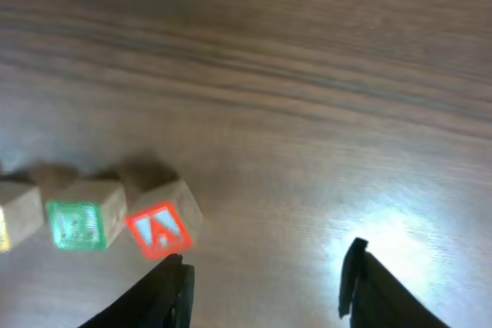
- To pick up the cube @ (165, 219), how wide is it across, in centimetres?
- 4 cm or so.
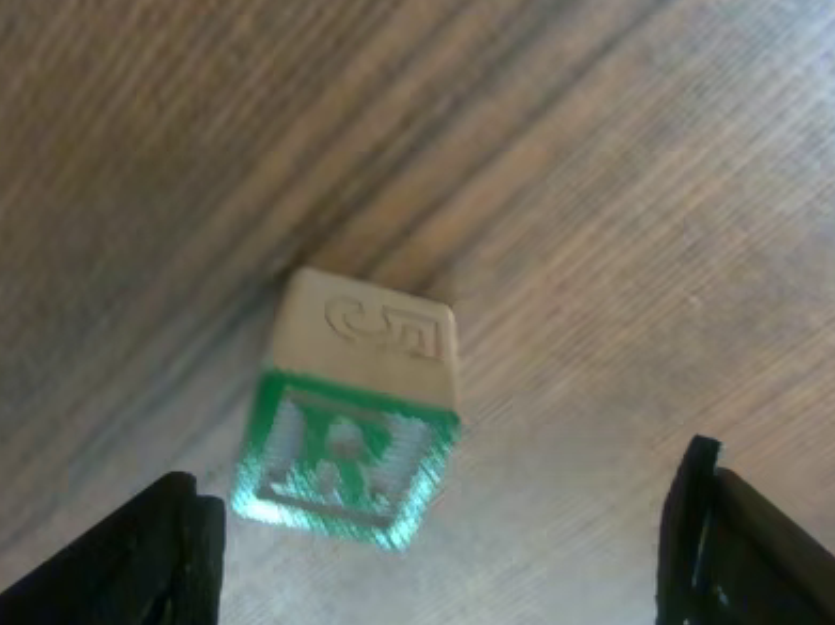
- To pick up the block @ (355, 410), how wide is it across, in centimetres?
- 3 cm or so.
